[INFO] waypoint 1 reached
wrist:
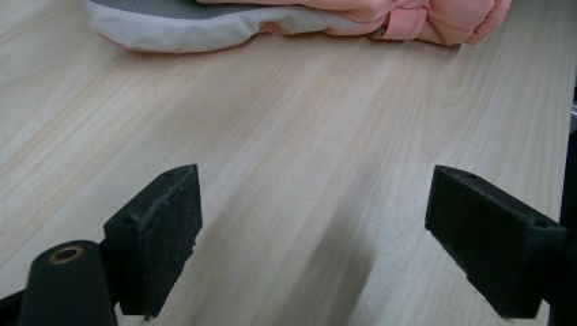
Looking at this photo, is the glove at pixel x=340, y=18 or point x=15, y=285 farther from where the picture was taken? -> glove at pixel x=340, y=18
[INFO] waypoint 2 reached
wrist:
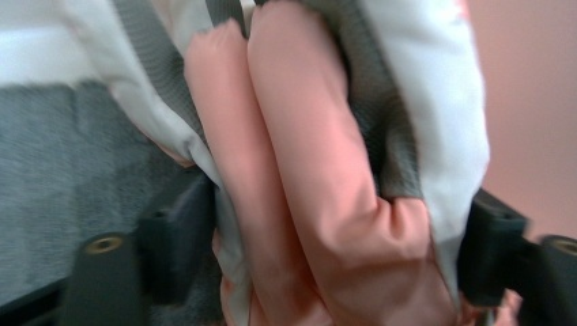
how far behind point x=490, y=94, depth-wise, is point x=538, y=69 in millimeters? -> 46
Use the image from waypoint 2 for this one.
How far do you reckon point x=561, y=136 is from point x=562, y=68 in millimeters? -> 94
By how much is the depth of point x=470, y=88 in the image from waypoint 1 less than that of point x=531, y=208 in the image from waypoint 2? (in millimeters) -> 85
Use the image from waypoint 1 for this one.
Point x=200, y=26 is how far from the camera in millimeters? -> 134
